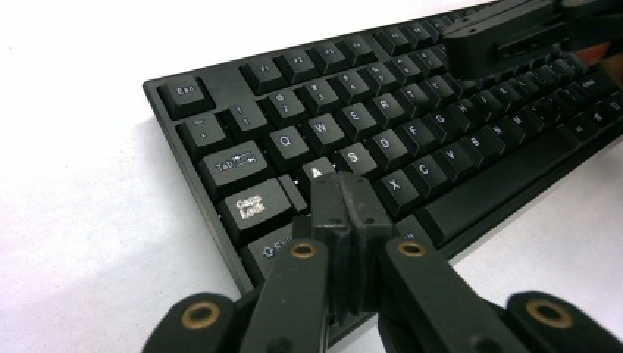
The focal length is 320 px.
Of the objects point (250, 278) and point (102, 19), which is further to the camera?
point (102, 19)

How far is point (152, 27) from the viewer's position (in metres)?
0.180

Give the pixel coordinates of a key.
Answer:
[316,171]

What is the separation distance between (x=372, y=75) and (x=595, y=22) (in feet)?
0.291

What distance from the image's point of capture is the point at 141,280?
115 millimetres

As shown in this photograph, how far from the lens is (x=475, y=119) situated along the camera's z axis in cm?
16.7

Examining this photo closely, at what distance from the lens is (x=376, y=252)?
7.4 cm

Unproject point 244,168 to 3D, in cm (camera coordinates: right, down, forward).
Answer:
(-2.6, -0.3, 12.4)

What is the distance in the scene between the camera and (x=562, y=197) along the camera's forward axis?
0.181 m

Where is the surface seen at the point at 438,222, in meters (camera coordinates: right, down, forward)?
(0.053, 0.019, 0.132)

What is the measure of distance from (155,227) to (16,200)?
5.1cm

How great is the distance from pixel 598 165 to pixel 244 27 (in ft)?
0.788

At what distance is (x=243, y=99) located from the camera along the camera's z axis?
0.474 ft

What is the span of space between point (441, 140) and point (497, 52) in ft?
0.147

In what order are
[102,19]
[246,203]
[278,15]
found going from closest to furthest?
[246,203] < [102,19] < [278,15]

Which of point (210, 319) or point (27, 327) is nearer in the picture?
point (210, 319)

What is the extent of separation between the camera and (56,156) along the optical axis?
13.1 cm

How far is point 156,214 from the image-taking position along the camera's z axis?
0.128 m
